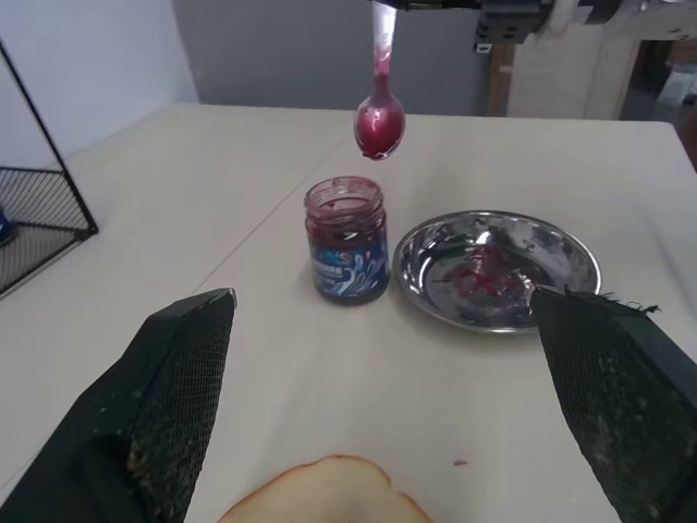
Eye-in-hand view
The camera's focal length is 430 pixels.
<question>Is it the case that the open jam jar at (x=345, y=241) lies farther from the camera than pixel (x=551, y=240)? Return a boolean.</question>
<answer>false</answer>
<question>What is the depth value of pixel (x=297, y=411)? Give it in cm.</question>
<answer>about 25.4 centimetres</answer>
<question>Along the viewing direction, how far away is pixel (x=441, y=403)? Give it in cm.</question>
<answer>about 24.8 centimetres</answer>
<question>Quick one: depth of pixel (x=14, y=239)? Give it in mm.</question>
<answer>about 461 millimetres</answer>
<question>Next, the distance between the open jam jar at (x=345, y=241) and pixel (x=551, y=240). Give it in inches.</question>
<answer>about 6.4 inches</answer>
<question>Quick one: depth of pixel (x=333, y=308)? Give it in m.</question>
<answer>about 0.323 metres</answer>
